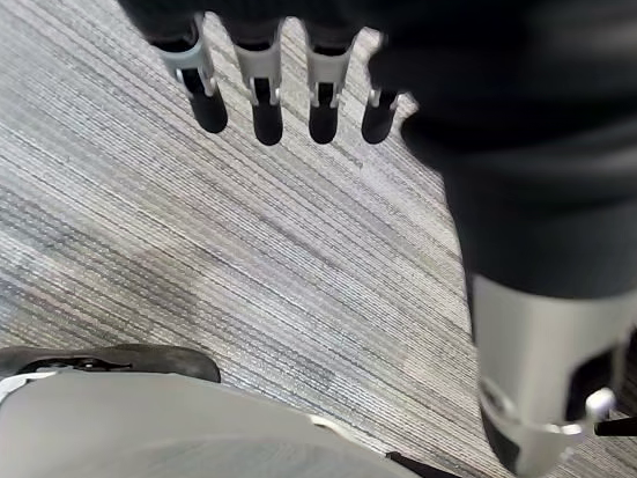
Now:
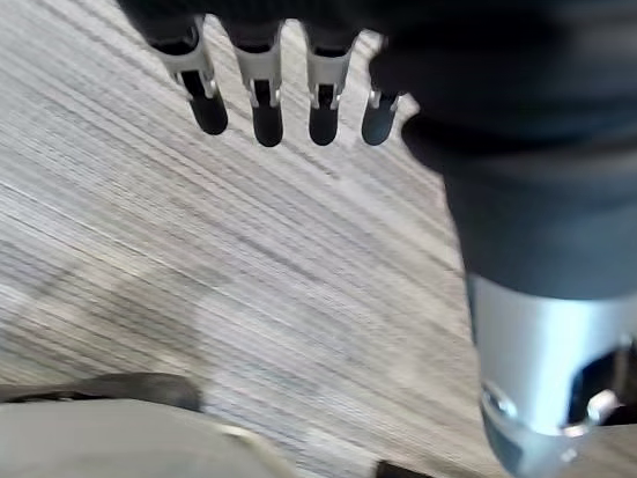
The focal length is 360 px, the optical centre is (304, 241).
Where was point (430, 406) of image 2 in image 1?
[440, 401]
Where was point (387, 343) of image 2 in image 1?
[402, 335]
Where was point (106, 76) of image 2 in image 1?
[137, 41]
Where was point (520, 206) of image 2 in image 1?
on the gripper
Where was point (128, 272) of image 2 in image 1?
[151, 243]
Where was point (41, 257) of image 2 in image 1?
[64, 221]
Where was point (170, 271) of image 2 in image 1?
[192, 245]
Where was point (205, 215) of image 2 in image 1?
[229, 192]
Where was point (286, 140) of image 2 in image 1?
hidden
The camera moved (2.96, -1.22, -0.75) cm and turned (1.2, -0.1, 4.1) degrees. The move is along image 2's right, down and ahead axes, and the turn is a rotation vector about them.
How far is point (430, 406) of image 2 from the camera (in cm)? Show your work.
Same point in image 1: (440, 401)
Lens distortion: small
Corrected for the turn = (440, 401) rotated by (-1.2, 0.1, -4.1) degrees = (453, 400)
Parallax in x = 453 - 430 = 23 px
Pixels from centre = 453 - 304 = 149 px
Depth = (focal length * move right - pixels from centre * move ahead) / parallax = (360 * 2.96 - 149 * (-0.75)) / 23 = (1065.6 - (-111.75)) / 23 = 1177.35 / 23 = 51.2 cm
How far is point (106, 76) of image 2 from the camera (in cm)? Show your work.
Same point in image 1: (137, 41)
Lens distortion: small
Corrected for the turn = (137, 41) rotated by (-1.2, 0.1, -4.1) degrees = (126, 63)
Parallax in x = 126 - 106 = 20 px
Pixels from centre = 126 - 304 = -178 px
Depth = (focal length * move right - pixels from centre * move ahead) / parallax = (360 * 2.96 - (-178) * (-0.75)) / 20 = (1065.6 - 133.5) / 20 = 932.1 / 20 = 46.6 cm
